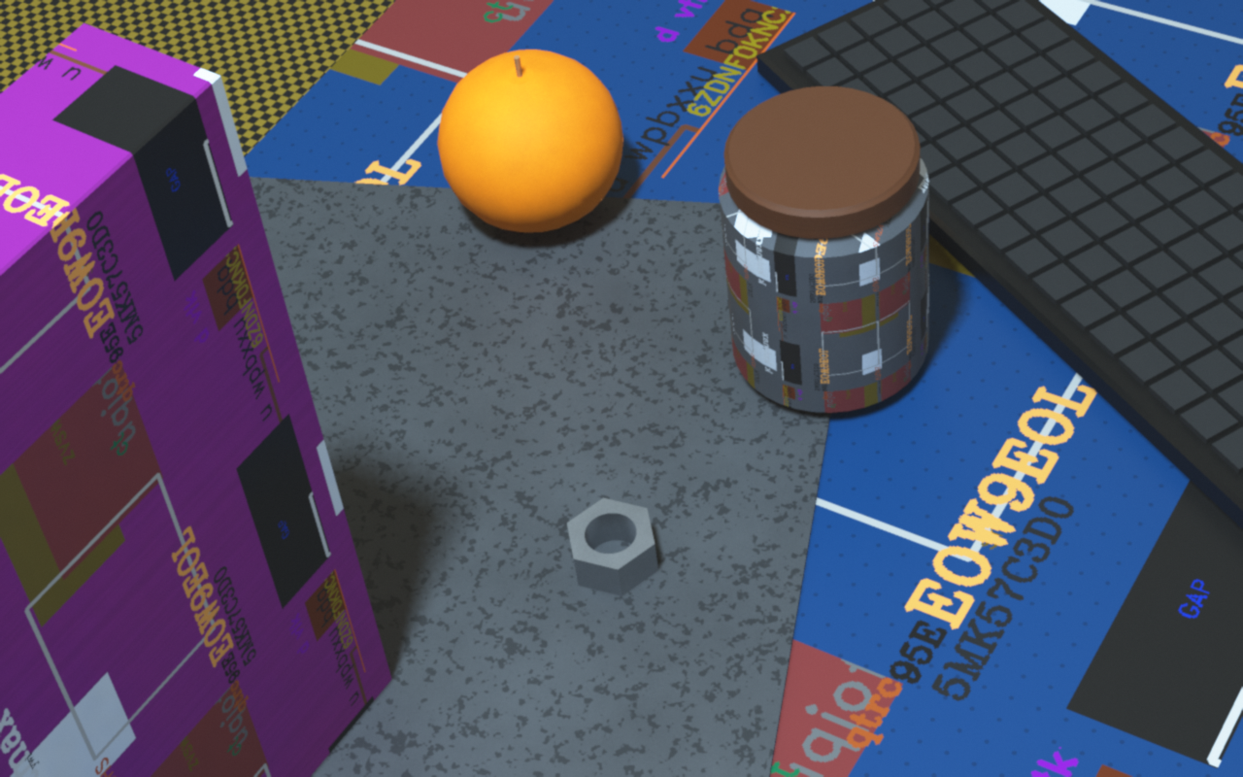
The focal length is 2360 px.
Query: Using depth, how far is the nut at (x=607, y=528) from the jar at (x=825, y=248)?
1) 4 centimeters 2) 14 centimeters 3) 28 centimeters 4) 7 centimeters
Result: 2
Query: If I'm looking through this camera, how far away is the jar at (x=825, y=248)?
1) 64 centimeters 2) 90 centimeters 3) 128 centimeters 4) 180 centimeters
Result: 2
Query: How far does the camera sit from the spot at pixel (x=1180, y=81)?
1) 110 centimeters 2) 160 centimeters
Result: 1
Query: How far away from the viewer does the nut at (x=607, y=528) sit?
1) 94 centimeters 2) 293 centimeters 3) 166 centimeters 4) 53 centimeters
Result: 1
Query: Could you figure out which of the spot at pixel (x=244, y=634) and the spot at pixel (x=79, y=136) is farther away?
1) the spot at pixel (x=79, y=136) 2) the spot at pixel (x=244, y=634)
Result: 2
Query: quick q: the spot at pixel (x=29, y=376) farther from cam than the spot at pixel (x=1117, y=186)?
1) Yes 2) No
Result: 2
